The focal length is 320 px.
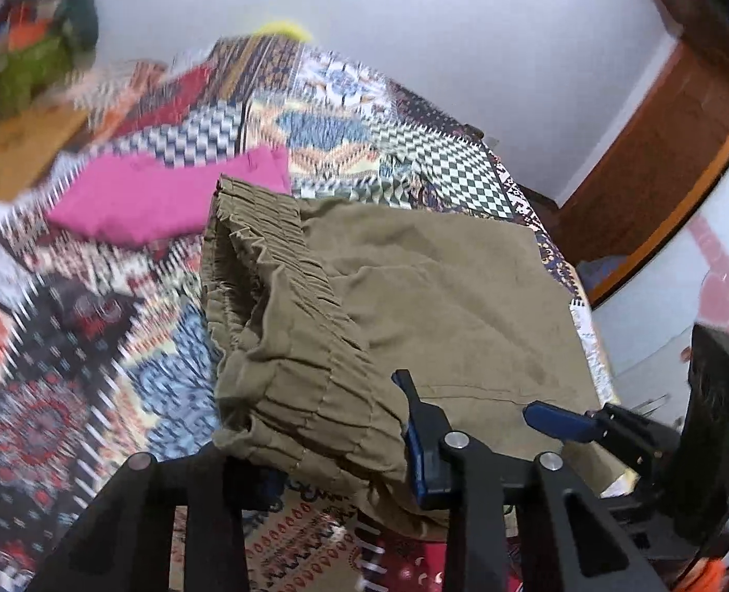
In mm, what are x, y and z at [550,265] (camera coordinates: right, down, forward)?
(268, -44, 403)

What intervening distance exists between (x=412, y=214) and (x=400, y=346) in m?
0.15

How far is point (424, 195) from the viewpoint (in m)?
0.39

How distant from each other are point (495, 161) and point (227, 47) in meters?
0.58

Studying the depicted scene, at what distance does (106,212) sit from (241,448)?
10.83 inches

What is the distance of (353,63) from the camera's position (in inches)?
22.78

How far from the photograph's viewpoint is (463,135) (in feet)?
1.84

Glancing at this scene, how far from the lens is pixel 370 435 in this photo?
0.267 feet

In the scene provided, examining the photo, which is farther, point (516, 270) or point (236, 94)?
point (236, 94)

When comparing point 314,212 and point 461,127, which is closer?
point 314,212

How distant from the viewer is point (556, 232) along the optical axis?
1906 mm

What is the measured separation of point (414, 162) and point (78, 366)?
0.43m

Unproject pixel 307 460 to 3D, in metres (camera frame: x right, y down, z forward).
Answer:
(-0.015, 0.044, 0.076)

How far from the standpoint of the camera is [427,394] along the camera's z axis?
0.564 ft

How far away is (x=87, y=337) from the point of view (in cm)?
16.5

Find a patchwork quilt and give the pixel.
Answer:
(58, 380)

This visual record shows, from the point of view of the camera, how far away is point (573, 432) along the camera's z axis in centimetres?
16.4

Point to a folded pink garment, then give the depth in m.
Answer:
(162,198), 0.252 m

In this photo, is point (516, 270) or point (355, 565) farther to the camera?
point (516, 270)
